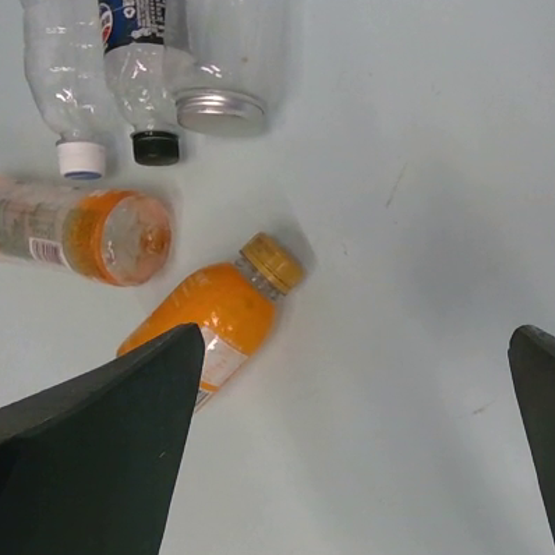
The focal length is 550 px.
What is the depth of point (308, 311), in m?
0.35
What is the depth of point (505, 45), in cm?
31.4
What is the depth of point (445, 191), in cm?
32.4
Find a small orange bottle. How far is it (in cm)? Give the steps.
Pixel: (230, 299)
Edges: (182, 283), (253, 352)
Size in the image = sqrt((253 - 182)^2 + (352 - 283)^2) = 99 px
Physical size ≈ 5.8 cm
Depth = focal length * physical size / size in the image = 550 * 5.8 / 99 = 32.2 cm
